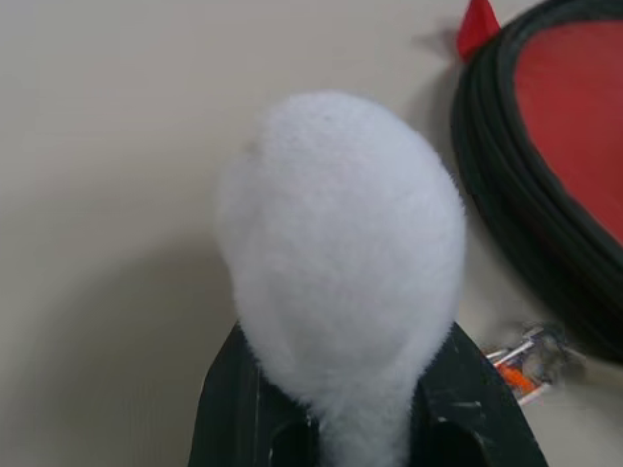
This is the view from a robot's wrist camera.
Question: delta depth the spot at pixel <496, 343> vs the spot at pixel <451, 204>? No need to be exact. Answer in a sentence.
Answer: The spot at pixel <496, 343> sits deeper in the scene than the spot at pixel <451, 204>, by 0.06 m.

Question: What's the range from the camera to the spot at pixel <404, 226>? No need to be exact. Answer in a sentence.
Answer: The distance from the camera to the spot at pixel <404, 226> comes out to 0.06 m.

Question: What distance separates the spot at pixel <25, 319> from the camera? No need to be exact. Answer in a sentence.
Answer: The z-distance from the camera to the spot at pixel <25, 319> is 0.12 m.

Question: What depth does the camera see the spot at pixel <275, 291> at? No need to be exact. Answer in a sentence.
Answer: The distance between the lens and the spot at pixel <275, 291> is 0.06 m.

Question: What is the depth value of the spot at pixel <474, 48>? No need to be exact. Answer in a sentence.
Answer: From the lens, the spot at pixel <474, 48> is about 0.19 m away.

